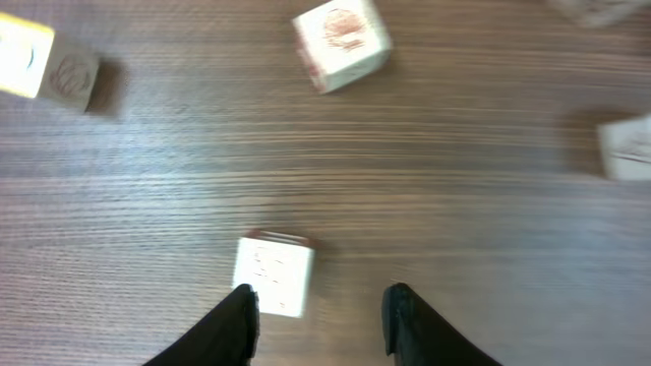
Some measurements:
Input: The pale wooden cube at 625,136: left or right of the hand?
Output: Right.
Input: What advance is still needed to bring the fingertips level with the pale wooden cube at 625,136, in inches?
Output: It's 3.5 inches.
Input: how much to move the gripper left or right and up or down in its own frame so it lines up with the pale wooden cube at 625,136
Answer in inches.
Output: Shift 6.0 inches right and 0.8 inches up.
